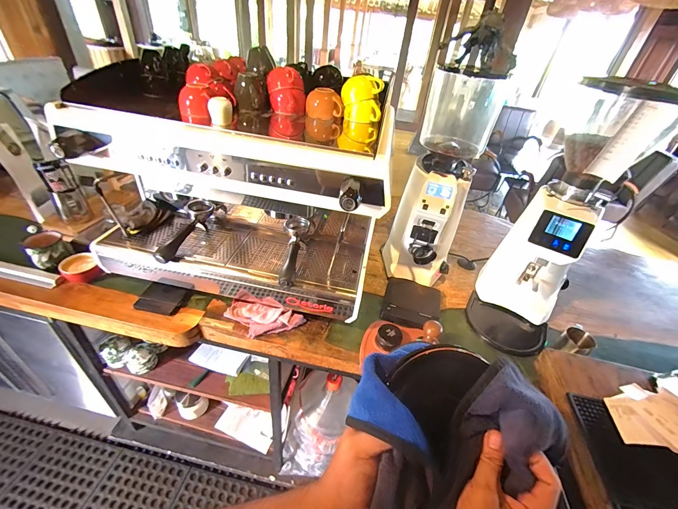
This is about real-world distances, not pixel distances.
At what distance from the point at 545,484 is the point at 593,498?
34.6cm

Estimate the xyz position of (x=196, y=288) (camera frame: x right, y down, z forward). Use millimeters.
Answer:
(-399, 94, 838)

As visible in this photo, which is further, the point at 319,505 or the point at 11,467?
the point at 11,467

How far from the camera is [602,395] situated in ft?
1.929

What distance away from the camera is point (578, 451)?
0.544 m

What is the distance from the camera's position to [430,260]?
0.910 meters

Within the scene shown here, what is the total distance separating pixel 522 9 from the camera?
1531 millimetres

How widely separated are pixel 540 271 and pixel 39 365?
1916mm

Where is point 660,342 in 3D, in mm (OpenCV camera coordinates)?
(941, 258, 879)

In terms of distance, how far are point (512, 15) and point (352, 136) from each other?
4.752 ft

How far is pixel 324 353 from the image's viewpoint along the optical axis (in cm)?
73.7

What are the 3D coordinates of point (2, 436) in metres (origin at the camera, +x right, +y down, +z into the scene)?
(-1.513, 0.819, 1.348)

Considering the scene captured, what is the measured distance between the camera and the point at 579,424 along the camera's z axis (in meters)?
0.553

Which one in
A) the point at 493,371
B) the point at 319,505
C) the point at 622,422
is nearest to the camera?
the point at 319,505

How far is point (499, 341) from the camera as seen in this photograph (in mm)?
1000

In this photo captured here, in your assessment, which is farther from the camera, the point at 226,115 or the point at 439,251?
the point at 439,251

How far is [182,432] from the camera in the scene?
1.286 meters

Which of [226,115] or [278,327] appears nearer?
[226,115]

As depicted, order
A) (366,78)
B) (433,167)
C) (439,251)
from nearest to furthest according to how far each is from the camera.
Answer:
(366,78) → (433,167) → (439,251)

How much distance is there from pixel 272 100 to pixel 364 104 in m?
0.241

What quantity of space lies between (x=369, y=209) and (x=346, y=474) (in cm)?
42.4

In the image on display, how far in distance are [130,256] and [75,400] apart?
1093mm

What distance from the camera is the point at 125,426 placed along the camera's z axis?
1.323 meters
